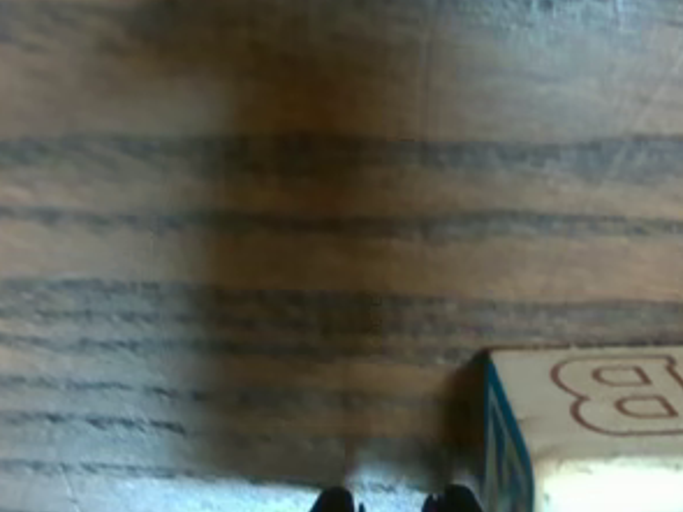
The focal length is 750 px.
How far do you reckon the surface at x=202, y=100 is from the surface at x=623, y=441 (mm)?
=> 62 millimetres
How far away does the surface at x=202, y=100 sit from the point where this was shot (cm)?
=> 9.4 centimetres
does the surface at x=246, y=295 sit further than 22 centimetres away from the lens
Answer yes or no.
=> No
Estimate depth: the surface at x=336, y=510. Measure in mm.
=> 85 millimetres
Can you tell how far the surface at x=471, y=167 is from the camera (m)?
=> 0.095 metres
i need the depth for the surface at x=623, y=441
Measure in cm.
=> 7.5 centimetres
